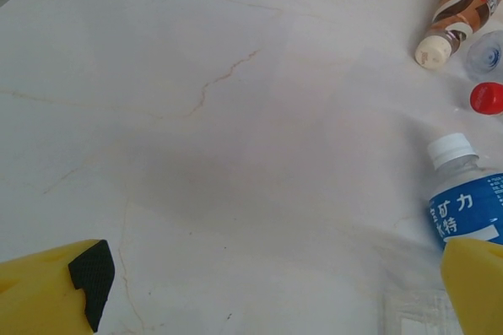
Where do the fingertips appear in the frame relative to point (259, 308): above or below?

Above

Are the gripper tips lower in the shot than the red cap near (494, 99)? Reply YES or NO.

YES

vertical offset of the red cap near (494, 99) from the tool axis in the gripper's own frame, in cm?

Down by 2.9 cm

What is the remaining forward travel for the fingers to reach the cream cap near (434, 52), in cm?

26.9 cm

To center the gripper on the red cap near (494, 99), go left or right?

Right

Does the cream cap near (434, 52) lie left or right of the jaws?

Right

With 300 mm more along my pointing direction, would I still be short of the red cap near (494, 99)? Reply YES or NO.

NO

